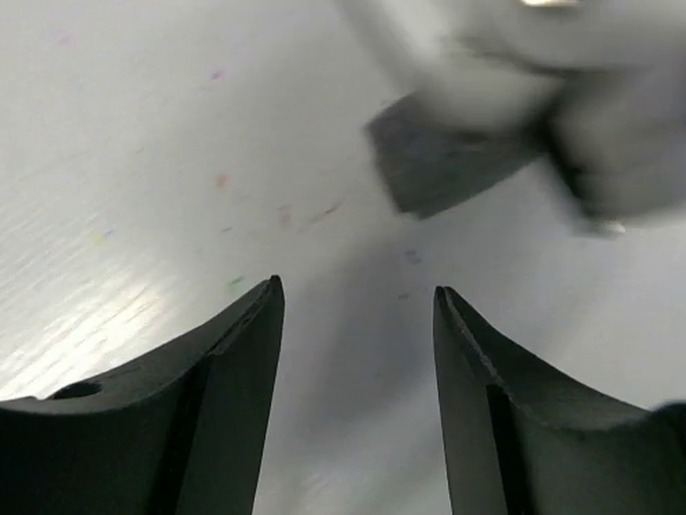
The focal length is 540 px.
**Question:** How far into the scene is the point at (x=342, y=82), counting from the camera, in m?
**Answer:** It's about 0.212 m away.

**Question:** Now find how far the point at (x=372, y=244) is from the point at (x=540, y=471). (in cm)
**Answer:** Approximately 15.9 cm.

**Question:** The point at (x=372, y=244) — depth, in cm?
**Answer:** The point at (x=372, y=244) sits about 20.9 cm away.

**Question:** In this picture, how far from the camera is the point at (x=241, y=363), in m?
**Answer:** 0.107 m, roughly.

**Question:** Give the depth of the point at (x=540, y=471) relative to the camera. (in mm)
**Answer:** It's roughly 52 mm from the lens.

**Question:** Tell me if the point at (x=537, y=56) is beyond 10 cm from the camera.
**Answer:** no

